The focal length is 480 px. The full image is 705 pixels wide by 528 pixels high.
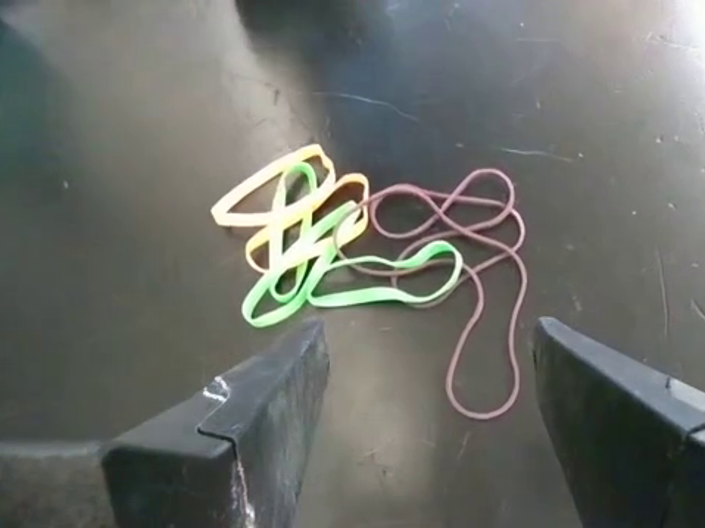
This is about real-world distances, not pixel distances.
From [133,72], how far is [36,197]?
109 mm

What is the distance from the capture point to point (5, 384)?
263 mm

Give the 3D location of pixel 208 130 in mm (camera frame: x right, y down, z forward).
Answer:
(-89, -83, 308)

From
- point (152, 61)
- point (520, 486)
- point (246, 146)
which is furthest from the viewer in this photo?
point (152, 61)

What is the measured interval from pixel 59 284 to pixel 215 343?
10.9cm

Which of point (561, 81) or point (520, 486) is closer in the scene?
point (520, 486)

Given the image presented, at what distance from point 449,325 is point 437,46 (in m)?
0.179

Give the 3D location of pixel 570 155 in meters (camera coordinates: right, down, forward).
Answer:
(0.112, -0.056, 0.238)

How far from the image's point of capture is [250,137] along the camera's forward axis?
29.7 centimetres

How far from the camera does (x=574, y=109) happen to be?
0.818ft

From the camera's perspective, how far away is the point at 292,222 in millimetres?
258

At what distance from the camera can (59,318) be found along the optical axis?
0.895ft

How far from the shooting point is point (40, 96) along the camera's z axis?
1.202 ft

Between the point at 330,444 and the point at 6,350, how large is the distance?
0.189m

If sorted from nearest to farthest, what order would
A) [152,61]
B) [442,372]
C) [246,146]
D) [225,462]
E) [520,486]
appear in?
[225,462], [520,486], [442,372], [246,146], [152,61]

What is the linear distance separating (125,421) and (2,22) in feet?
1.246

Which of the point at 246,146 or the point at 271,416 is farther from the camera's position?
the point at 246,146

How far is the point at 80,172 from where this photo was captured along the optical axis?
12.60 inches

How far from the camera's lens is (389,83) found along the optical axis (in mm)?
289

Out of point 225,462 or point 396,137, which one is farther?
point 396,137

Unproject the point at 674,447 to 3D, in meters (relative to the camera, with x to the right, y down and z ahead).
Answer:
(0.041, 0.023, 0.058)

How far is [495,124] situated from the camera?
0.846 feet

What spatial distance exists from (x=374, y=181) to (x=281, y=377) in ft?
0.642
